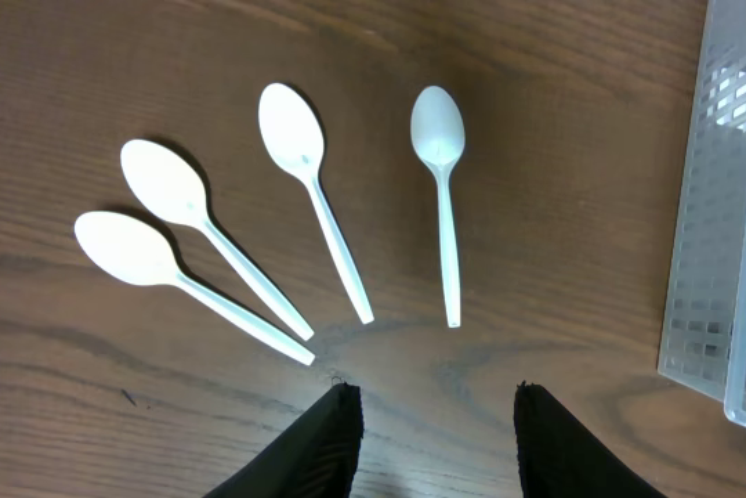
Which vertical rule-of-thirds line is the white handle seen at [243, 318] farther from: left or right?
Right
Should someone behind the camera, looking the same way, grab the white handle with their right or left hand to avoid reaching across their body?
Left
